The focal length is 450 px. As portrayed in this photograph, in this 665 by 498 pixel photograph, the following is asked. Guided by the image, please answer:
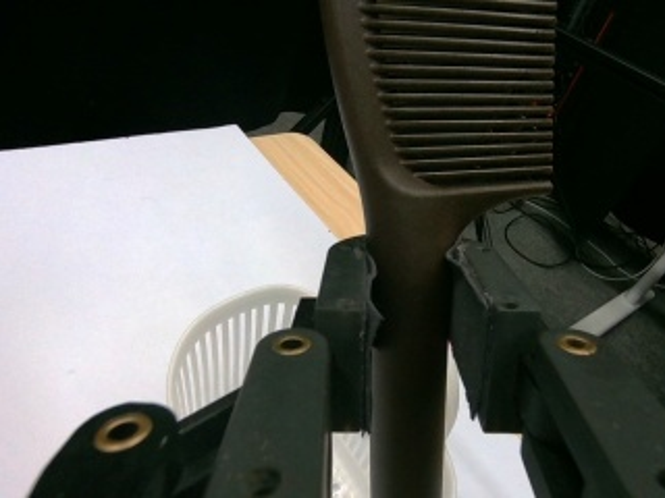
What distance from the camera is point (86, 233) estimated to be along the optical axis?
375 mm

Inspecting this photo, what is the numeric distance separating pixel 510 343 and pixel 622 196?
1509mm

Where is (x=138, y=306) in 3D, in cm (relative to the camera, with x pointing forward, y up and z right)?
(33.4, -4.1, -13.8)

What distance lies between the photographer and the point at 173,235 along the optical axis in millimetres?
391

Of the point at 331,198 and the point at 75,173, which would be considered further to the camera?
the point at 331,198

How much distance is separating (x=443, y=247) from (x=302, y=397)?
0.045 m

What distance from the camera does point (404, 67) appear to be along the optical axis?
8.4cm

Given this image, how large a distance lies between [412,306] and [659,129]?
1.463 metres

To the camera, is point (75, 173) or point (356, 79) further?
point (75, 173)

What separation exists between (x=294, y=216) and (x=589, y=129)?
1428 millimetres

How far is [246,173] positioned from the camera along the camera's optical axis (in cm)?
47.6

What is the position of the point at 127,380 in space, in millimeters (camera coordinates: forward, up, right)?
(292, -82, -127)

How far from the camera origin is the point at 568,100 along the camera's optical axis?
62.90 inches

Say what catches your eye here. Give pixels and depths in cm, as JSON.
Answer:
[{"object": "toothed part widens", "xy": [451, 94], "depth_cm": 8.6}]

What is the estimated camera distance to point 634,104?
1.282m

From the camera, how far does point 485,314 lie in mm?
72

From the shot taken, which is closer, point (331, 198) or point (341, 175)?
point (331, 198)

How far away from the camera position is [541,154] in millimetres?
90
